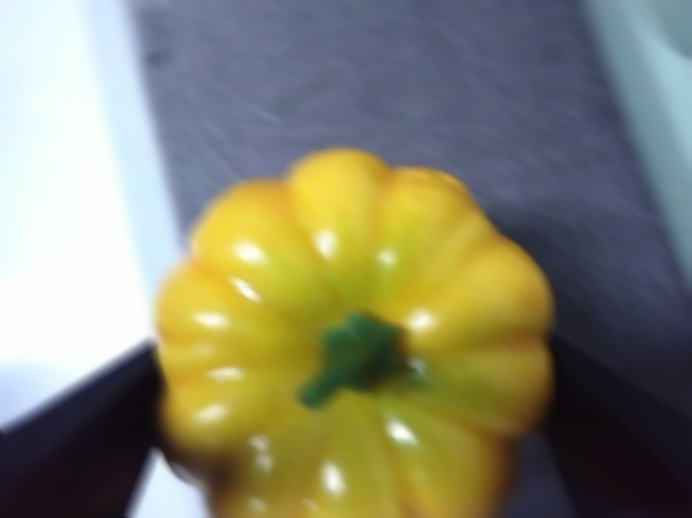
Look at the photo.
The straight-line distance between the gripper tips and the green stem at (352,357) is 0.04m.
